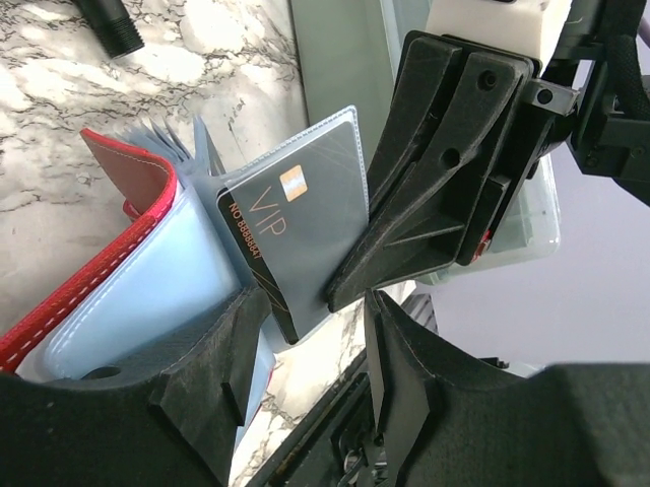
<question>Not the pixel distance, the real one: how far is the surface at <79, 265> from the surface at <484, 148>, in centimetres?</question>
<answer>20.0 centimetres</answer>
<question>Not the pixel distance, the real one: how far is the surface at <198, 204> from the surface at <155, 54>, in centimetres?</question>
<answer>19.0 centimetres</answer>
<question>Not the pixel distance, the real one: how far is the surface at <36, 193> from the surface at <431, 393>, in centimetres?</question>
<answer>19.8 centimetres</answer>
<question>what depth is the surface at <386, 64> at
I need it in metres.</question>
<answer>0.358 metres</answer>
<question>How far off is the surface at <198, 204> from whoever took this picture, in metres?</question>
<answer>0.124 metres</answer>
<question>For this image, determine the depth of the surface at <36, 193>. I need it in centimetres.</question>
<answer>18.2 centimetres</answer>
